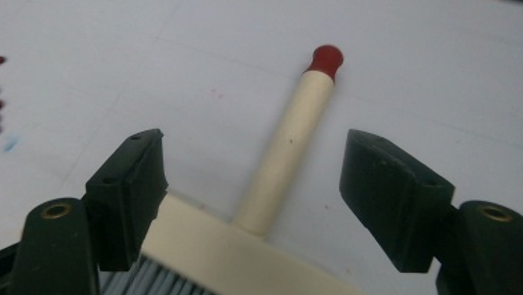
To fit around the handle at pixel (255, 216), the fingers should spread 21 millimeters.
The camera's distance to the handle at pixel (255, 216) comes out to 175 millimeters.
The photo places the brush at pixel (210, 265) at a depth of 157 millimeters.
